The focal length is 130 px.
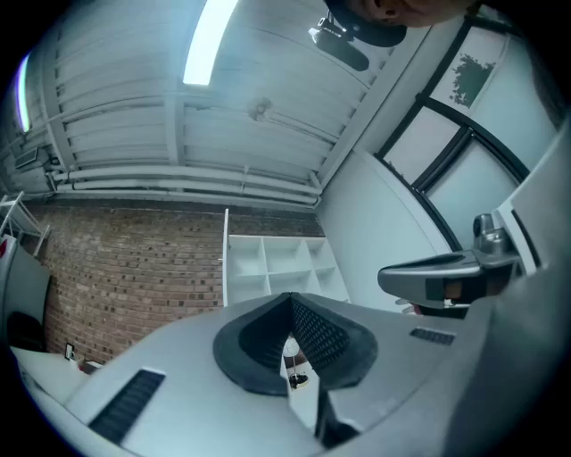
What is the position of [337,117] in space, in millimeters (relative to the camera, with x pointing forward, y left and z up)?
(1235, -571, 1254)

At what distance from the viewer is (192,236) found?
1.165 meters

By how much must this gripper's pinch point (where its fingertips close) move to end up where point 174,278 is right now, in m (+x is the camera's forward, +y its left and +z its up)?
(0.776, 0.948, -0.379)

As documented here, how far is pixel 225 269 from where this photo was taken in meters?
0.582

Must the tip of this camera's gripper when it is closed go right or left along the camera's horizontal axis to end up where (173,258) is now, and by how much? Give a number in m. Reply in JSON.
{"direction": "left", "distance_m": 1.020}

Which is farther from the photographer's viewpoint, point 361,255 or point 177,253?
point 361,255

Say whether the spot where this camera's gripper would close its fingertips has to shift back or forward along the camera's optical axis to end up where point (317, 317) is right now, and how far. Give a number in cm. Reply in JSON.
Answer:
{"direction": "back", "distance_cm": 3.6}

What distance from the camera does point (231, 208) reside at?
154.6cm

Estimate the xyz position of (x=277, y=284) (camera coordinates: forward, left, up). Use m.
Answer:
(1.159, 0.095, -0.518)

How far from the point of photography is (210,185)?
1244 millimetres

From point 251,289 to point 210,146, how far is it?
1.538 metres

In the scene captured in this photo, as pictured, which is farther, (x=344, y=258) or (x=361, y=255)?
(x=344, y=258)

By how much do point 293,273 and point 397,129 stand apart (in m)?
1.989

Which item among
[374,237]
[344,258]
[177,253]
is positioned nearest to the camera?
[177,253]

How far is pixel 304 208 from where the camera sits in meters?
2.009

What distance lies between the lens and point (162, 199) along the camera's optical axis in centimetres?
122.4

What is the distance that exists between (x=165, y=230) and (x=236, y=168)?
108.3 centimetres

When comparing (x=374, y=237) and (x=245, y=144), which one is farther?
(x=245, y=144)

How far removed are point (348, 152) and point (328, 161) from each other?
0.940 ft

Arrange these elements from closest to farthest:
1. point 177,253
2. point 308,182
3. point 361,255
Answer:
point 177,253, point 361,255, point 308,182

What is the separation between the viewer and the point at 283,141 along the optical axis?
4.640 ft

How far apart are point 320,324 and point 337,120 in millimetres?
1846

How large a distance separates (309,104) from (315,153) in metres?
0.602

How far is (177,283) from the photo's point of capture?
0.881 metres

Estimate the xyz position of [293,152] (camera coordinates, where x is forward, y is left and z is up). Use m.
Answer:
(1.547, -0.068, 0.932)

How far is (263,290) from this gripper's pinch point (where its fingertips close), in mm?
1003

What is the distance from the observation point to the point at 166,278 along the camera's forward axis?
2.814 ft
